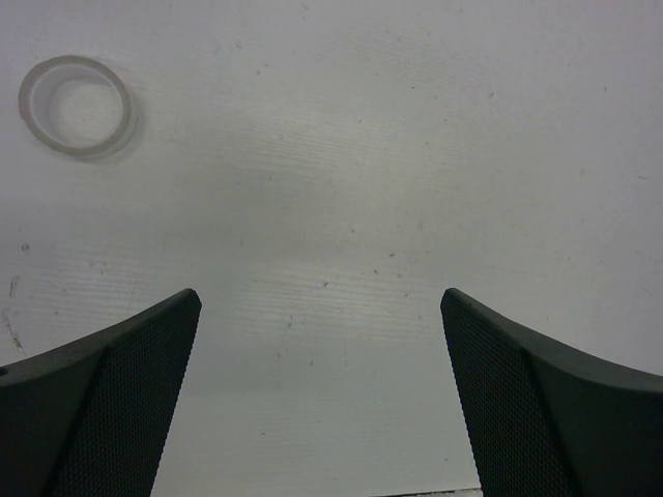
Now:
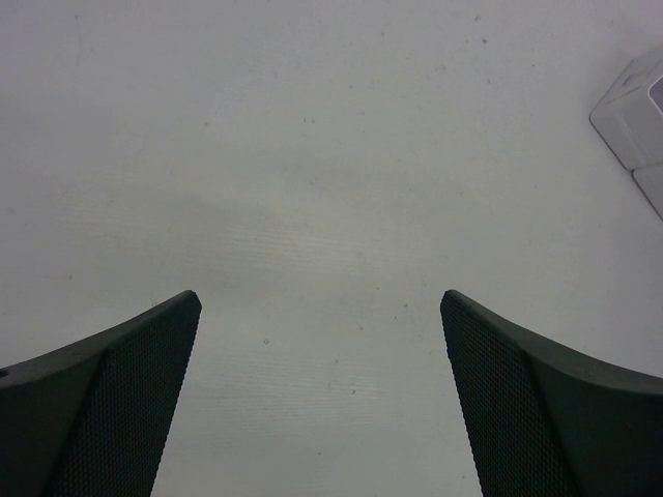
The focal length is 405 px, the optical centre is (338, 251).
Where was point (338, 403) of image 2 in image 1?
[289, 376]
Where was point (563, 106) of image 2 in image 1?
out of view
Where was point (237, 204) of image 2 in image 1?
[142, 103]
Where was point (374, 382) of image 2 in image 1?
[340, 352]
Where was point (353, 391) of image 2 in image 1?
[311, 363]
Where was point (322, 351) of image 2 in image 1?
[270, 313]
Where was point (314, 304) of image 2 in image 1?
[259, 251]
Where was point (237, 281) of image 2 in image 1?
[146, 217]
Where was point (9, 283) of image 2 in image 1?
out of view
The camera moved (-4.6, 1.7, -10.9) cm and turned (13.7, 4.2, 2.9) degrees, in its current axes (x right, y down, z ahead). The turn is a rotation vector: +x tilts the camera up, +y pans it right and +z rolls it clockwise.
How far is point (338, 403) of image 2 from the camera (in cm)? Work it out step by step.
Match in image 1: (289, 376)
Lens distortion: small
Without the rotation = (289, 376) rotated by (-13.7, -4.2, -2.9) degrees = (261, 499)
Disparity in y = 499 - 403 = 96 px
Pixels from centre = 499 - 251 = 248 px
Depth = (focal length * move down - pixels from centre * move ahead) / disparity = (405 * 1.7 - 248 * (-10.9)) / 96 = (688.5 - (-2703.2)) / 96 = 3391.7 / 96 = 35.3 cm
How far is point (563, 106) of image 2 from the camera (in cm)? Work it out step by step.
Match in image 1: out of view, so can't triangulate
Depth by eye ~ 48.1 cm
